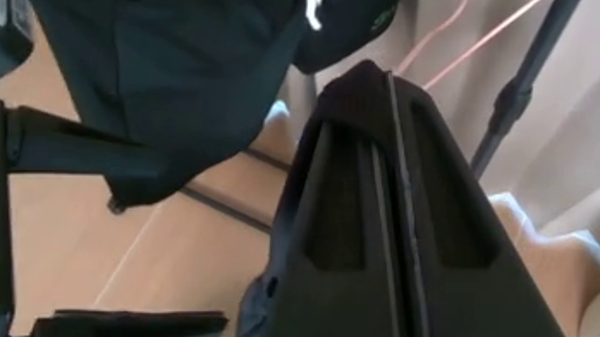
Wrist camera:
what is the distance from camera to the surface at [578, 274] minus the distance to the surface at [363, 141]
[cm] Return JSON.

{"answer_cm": 119.3}

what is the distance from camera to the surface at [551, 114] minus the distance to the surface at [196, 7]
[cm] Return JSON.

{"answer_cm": 44.8}

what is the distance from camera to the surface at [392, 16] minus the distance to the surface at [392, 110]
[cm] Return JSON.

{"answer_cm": 73.8}

